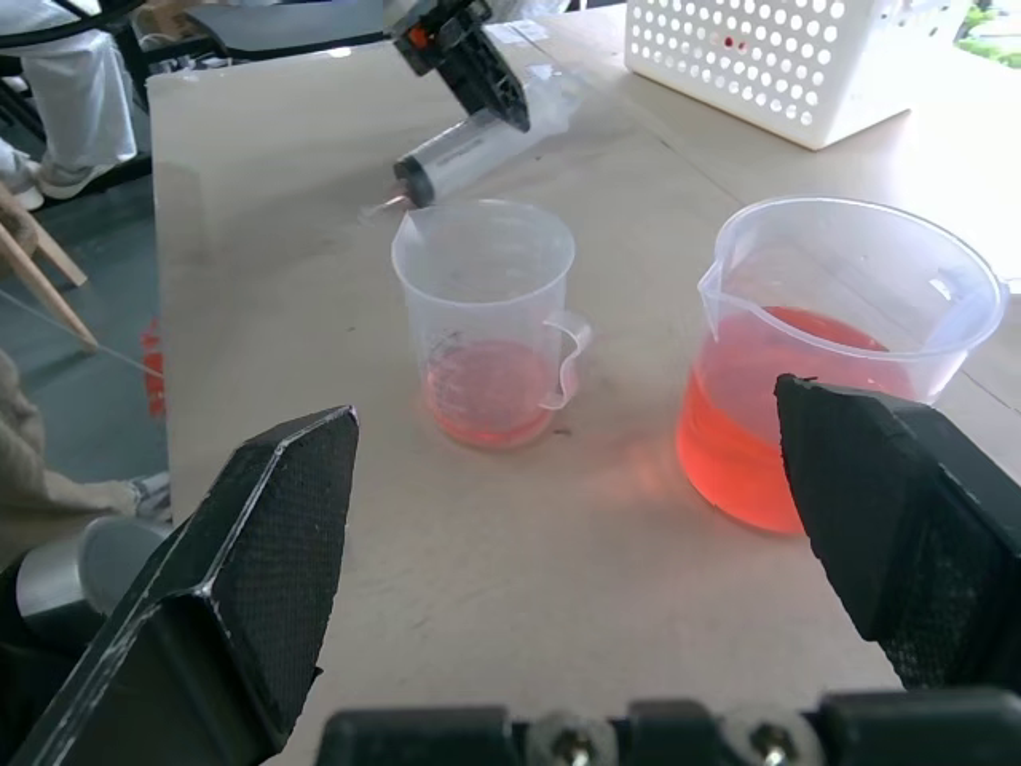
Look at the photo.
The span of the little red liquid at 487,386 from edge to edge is 5.5 cm.
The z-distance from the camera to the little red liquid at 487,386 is 25.9 cm.
